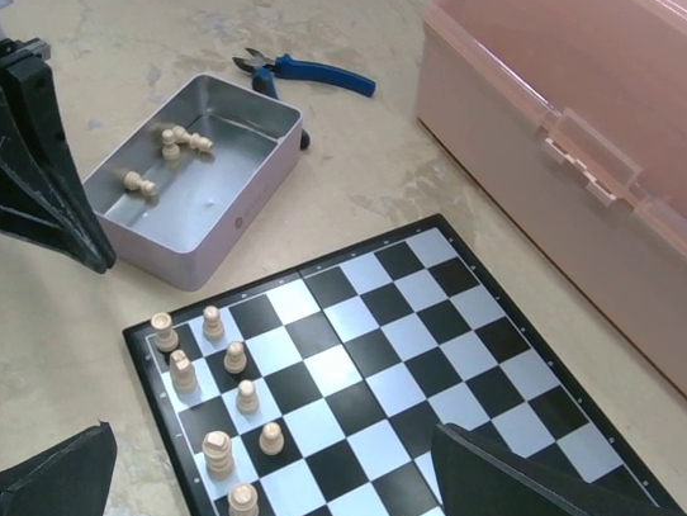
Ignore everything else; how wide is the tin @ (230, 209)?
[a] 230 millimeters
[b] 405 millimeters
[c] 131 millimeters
c
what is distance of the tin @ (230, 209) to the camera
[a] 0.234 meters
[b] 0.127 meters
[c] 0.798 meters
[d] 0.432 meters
d
